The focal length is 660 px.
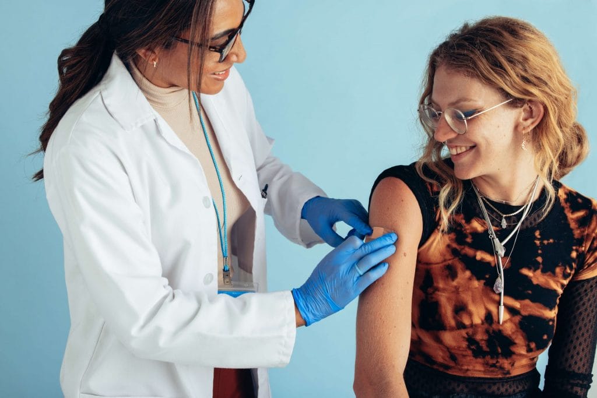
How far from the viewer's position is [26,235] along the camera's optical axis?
2.65 metres

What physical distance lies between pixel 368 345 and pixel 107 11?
3.30ft

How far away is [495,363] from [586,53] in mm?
1767

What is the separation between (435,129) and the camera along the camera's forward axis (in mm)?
1706

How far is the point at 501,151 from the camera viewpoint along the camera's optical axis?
168 cm

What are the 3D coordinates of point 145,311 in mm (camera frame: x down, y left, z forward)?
(250, 339, 1468)

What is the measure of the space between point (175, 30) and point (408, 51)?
5.35ft

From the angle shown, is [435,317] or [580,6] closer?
[435,317]

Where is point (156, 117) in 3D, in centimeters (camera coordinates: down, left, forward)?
(-20, 35, 164)

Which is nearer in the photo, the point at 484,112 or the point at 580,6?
the point at 484,112

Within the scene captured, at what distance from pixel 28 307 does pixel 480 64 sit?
2093mm

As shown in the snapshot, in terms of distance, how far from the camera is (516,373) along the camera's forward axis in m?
1.73

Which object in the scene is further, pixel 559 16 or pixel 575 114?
pixel 559 16

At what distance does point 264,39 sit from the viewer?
277 cm

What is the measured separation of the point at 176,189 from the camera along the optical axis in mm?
1619

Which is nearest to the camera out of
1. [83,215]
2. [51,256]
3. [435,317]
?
[83,215]

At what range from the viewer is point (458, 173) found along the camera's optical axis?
168cm

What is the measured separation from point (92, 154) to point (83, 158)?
3 centimetres

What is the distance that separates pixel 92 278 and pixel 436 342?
2.85 ft

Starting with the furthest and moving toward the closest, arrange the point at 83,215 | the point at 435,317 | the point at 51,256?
the point at 51,256 > the point at 435,317 > the point at 83,215

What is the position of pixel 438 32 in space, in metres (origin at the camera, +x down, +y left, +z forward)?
(-0.72, -0.61, 2.87)

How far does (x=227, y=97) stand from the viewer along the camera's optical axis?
196cm

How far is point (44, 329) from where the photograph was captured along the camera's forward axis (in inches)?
110
